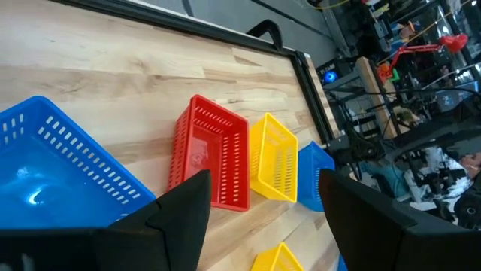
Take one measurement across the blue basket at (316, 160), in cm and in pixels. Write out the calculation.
Real size ~ 15.5 cm
Opposite edges: (315, 210), (317, 144)
Size in pixels = sqrt((317 - 315)**2 + (210 - 144)**2) = 66 px
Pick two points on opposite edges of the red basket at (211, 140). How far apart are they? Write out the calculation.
Real size ~ 11.5 cm
Opposite edges: (173, 147), (248, 156)
Size in pixels = sqrt((248 - 173)**2 + (156 - 147)**2) = 76 px
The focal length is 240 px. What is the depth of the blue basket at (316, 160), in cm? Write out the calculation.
Distance = focal length * real size / size in pixels = 240 * 15.5 / 66 = 56.4 cm
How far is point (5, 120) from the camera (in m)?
0.204
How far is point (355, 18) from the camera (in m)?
3.961
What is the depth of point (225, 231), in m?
0.393
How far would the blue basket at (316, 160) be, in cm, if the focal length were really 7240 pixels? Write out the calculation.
Distance = focal length * real size / size in pixels = 7240 * 15.5 / 66 = 1700.3 cm
